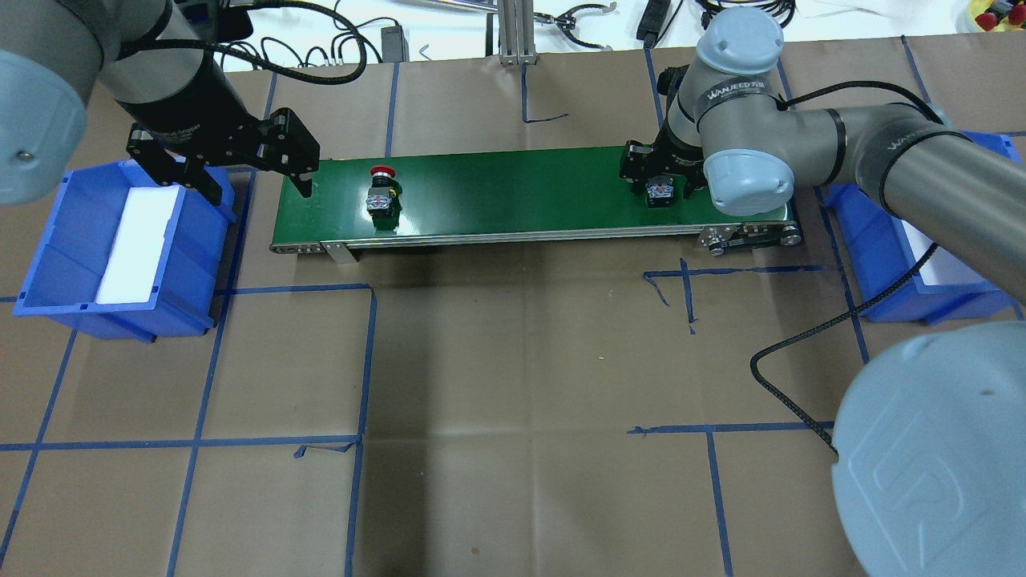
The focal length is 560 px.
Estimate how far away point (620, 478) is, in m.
0.755
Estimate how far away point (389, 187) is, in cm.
86.4
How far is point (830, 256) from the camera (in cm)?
87.2
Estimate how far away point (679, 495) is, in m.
0.743
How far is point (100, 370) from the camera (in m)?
0.865
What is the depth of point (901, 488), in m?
0.233
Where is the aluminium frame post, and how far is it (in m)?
(516, 17), 0.972 m
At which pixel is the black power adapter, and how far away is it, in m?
(654, 14), 1.209 m
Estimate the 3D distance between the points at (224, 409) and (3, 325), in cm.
42.1
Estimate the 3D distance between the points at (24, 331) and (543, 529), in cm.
88.1
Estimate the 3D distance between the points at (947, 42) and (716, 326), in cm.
74.9
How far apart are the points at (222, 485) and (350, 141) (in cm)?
60.4
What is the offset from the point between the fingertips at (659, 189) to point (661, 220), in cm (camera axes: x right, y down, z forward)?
0.0, 4.9, -1.3
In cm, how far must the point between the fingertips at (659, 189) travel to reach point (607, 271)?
14.7
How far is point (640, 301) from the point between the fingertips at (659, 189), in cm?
17.3
